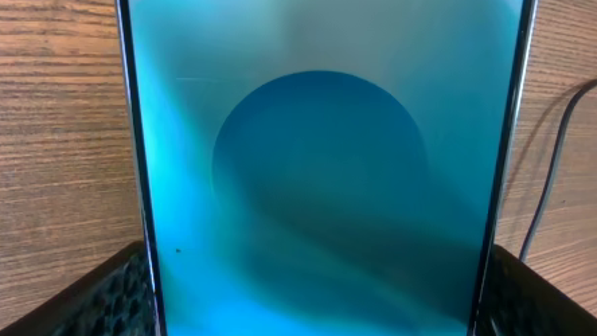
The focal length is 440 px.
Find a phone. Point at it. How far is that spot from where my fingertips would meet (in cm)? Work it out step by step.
Where the fingertips would meet: pixel (312, 267), depth ≈ 9.5 cm
Phone: pixel (326, 22), depth ≈ 7.3 cm
Ahead = object depth − fingertip depth = 7.3 − 9.5 = -2.2 cm
Right of the fingertips ≈ 0.2 cm
Down from the fingertips ≈ -4.9 cm
Total distance = √(ahead² + right² + down²) = √((-2.2)² + 0.2² + (-4.9)²) = 5.4 cm
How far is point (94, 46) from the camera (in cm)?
12.8
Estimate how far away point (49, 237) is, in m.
0.14
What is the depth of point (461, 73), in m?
0.07
